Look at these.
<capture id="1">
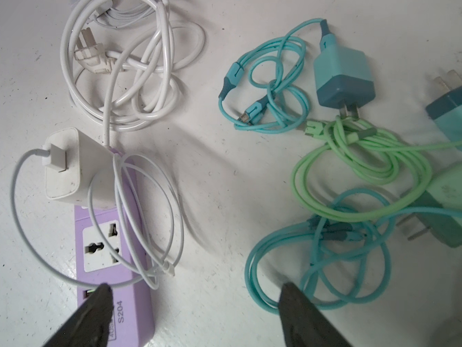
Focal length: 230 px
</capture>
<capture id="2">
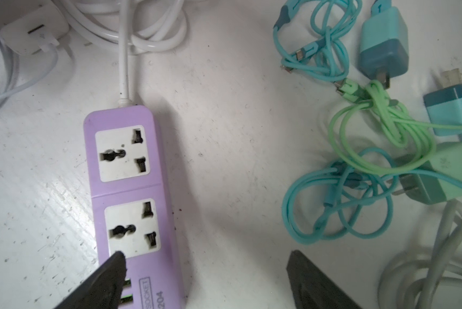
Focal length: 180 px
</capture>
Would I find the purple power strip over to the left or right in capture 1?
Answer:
Left
